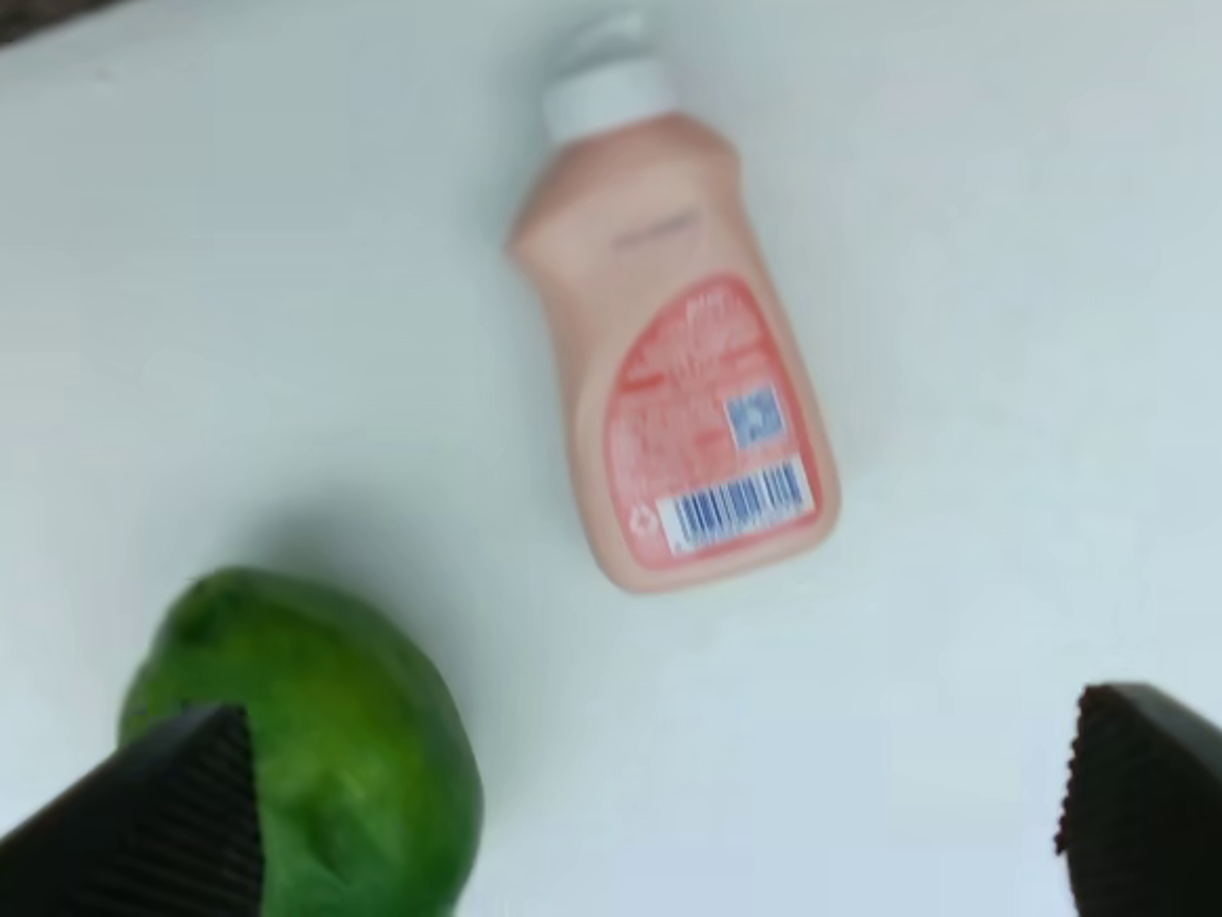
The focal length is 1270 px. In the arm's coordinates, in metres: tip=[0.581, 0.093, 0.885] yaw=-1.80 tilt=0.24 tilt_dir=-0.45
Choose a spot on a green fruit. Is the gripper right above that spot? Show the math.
Green fruit: at (362, 758)
Spot straight below the gripper: (607, 464)
Offset right in the picture ≈ -0.045 m
Offset up in the picture ≈ -0.048 m
Picture right, in the arm's axes = (cos(yaw), sin(yaw)) = (cos(-1.80), sin(-1.80)) = (-0.227, -0.974)
Picture up, in the arm's axes = (-sin(yaw), cos(yaw)) = (0.974, -0.227)
Move = offset right × picture right + offset up × picture up = -0.045 × (-0.227, -0.974) + (-0.048) × (0.974, -0.227) = (-0.037, 0.055) m
Target = tip + move = (0.581, 0.093) + (-0.037, 0.055) = (0.544, 0.148) m
Distance to move = √((-0.037)² + 0.055²) = 0.066 m
Lined up (within 0.02 m)? 0.066 ≥ 0.02, so no
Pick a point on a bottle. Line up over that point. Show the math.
Bottle: at (705, 476)
Spot straight below the gripper: (607, 464)
Offset right in the picture ≈ 0.019 m
Offset up in the picture ≈ -0.002 m
Picture right, in the arm's axes = (cos(yaw), sin(yaw)) = (cos(-1.80), sin(-1.80)) = (-0.227, -0.974)
Picture up, in the arm's axes = (-sin(yaw), cos(yaw)) = (0.974, -0.227)
Move = offset right × picture right + offset up × picture up = 0.019 × (-0.227, -0.974) + (-0.002) × (0.974, -0.227) = (-0.006, -0.018) m
Target = tip + move = (0.581, 0.093) + (-0.006, -0.018) = (0.575, 0.075) m
Distance to move = √((-0.006)² + (-0.018)²) = 0.019 m
Lined up already (within 0.02 m)? 0.019 < 0.02, so yes
